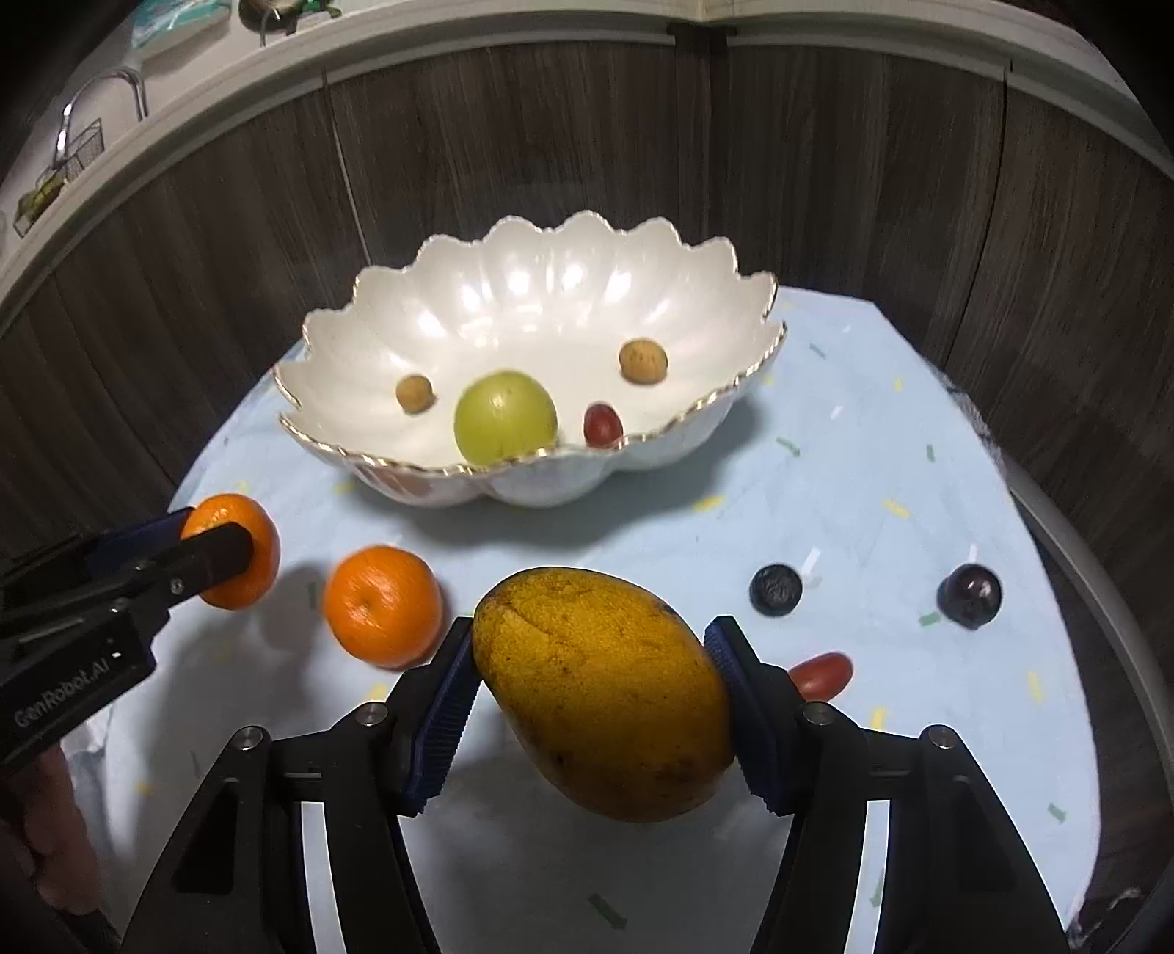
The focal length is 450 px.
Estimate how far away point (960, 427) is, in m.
0.21
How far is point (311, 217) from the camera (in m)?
0.33
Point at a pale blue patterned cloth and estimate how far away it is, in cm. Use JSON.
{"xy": [850, 472], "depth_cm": 20.8}
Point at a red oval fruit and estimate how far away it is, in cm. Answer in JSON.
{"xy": [821, 677], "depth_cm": 13.3}
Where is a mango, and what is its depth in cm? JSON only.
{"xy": [609, 690], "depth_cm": 8.3}
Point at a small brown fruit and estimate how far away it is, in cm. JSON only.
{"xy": [642, 359], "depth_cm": 24.1}
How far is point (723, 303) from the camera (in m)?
0.25
